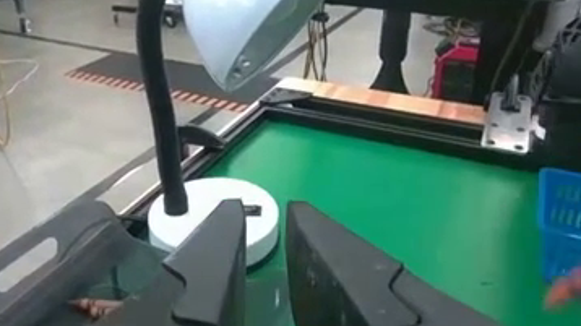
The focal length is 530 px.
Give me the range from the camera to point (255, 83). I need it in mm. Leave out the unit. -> 3094
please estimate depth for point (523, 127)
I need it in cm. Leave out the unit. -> 69.9
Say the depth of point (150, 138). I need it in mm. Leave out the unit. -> 2514
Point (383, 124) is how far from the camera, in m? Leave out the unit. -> 0.717
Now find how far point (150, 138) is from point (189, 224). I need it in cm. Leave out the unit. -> 213.1
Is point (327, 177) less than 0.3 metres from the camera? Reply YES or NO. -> NO
